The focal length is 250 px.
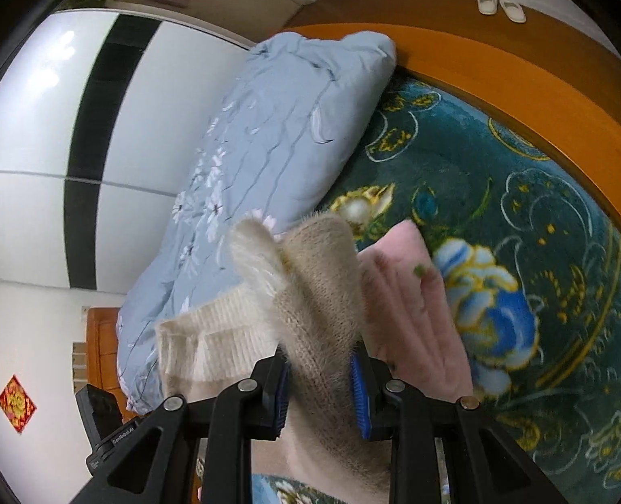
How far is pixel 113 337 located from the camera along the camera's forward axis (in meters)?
1.275

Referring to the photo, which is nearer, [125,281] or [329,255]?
[329,255]

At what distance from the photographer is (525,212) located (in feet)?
0.617

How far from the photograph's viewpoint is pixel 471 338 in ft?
0.705

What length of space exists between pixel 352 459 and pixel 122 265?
202.0 cm

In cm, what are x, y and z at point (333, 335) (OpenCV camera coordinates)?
(1.0, 3.6, 10.4)

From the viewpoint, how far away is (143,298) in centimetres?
107.2

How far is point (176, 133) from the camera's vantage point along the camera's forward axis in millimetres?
1150

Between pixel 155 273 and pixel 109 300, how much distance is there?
102.1 centimetres

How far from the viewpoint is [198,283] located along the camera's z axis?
67.5cm

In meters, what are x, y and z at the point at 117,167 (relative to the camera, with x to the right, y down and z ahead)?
(-1.122, -0.515, 1.073)

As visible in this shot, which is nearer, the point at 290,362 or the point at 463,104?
the point at 290,362

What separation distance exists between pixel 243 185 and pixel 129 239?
1443 mm

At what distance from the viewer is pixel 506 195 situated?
0.673 feet

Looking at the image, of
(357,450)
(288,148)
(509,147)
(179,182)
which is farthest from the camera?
(179,182)

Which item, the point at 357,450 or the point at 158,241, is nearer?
the point at 357,450

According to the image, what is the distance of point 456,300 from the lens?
235 millimetres

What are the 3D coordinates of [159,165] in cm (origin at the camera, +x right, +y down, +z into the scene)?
(-88.7, -52.8, 121.7)

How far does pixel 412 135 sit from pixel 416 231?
0.479ft

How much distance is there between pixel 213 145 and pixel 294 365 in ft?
2.846

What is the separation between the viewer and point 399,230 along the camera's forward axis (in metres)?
0.256

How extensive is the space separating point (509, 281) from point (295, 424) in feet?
0.783

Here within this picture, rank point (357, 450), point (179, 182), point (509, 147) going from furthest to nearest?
point (179, 182), point (509, 147), point (357, 450)
